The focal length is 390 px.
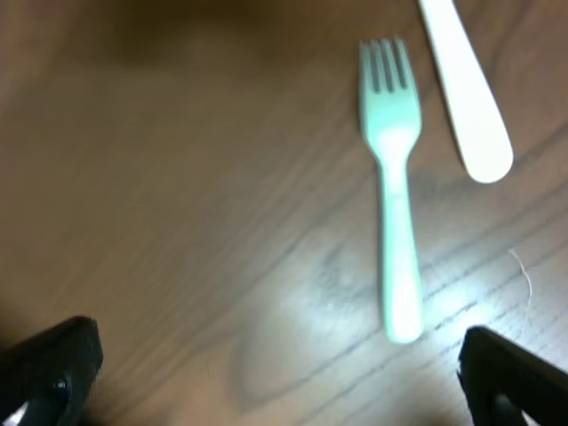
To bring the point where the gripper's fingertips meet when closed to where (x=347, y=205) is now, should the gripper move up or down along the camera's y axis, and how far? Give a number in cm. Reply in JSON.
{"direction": "up", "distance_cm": 3.9}

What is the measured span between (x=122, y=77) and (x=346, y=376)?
21.3 cm

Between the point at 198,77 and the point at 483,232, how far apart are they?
0.554 ft

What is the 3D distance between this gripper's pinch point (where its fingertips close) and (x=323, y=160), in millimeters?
124

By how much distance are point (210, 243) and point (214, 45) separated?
105 millimetres

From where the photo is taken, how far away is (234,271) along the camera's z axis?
222mm

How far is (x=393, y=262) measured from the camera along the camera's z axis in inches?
8.22

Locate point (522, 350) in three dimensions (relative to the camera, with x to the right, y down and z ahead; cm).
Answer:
(4.9, 2.8, 7.9)

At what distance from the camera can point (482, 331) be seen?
8.8 centimetres

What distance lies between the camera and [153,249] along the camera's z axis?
8.73 inches

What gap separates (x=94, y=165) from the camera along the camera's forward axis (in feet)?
0.69

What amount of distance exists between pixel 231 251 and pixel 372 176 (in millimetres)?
88

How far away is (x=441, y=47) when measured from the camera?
18.0 centimetres

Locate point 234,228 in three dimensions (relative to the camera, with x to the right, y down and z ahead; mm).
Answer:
(-27, 9, 214)

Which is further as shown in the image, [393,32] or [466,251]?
[466,251]

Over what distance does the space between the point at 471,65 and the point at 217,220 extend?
14.9 cm

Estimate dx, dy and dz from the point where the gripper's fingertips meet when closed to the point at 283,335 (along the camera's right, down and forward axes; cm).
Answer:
(0.2, 3.9, 13.6)

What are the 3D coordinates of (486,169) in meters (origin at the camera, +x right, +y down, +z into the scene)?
(0.101, -0.021, 0.191)

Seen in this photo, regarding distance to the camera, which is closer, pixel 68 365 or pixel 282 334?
pixel 68 365

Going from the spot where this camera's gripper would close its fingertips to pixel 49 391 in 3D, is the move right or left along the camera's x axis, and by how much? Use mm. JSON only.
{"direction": "left", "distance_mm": 46}

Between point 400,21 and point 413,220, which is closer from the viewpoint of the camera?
point 400,21

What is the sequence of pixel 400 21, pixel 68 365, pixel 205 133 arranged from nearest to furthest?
pixel 68 365 → pixel 400 21 → pixel 205 133

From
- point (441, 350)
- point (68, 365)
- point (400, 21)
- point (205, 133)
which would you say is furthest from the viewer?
point (441, 350)

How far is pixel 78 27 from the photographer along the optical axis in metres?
0.19

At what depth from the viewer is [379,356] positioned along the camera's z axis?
230mm

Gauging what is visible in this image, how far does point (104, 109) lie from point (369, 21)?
14.2cm

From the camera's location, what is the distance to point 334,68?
0.615ft
